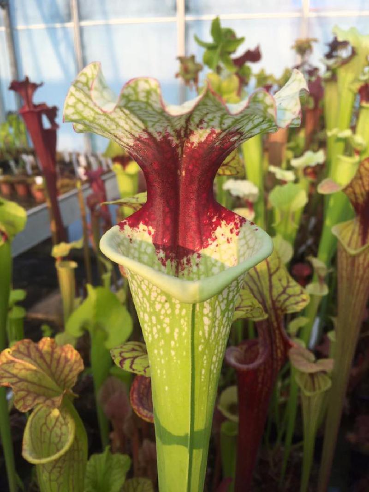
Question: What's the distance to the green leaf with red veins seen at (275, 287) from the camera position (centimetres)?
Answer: 35.3 centimetres.

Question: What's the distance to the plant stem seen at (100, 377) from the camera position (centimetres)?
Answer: 44.8 centimetres.

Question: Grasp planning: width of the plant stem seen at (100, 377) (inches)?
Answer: 0.5 inches

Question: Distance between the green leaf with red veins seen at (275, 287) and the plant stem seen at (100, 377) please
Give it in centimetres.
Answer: 18.0 centimetres

